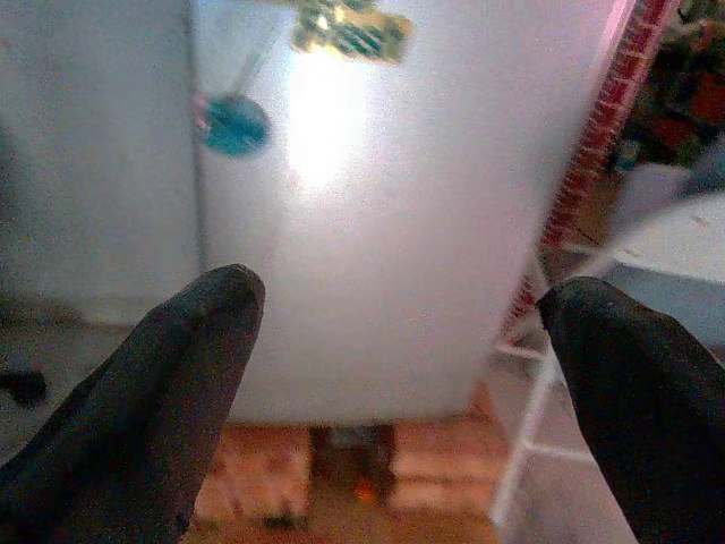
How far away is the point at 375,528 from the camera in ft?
2.742

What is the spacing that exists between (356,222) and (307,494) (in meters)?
0.573

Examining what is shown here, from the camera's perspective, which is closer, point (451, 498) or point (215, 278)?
point (215, 278)

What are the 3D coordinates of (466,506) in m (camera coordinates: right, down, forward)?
(0.187, 0.441, 0.843)

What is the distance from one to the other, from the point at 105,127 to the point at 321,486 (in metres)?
0.825

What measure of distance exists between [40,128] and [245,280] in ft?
3.436

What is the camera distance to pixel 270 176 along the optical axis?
51.8 cm

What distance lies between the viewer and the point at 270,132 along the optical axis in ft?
1.611

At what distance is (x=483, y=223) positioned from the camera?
1.962 feet

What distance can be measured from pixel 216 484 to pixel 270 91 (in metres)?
0.622

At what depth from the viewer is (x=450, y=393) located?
2.585ft

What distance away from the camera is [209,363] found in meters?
0.077

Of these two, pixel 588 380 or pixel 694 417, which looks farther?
pixel 588 380

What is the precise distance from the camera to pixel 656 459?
6.9 cm

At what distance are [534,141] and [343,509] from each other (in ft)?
2.353

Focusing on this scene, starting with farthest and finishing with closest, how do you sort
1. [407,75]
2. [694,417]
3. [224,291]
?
1. [407,75]
2. [224,291]
3. [694,417]

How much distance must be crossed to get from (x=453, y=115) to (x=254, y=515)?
733mm

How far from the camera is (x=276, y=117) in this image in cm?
48.3

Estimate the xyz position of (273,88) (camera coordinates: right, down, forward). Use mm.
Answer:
(-93, -181, 467)

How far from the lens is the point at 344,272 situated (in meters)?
0.602

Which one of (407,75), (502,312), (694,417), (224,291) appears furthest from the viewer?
(502,312)

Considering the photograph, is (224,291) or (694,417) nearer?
(694,417)

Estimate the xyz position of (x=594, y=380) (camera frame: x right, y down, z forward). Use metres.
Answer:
(0.042, 0.021, 0.085)
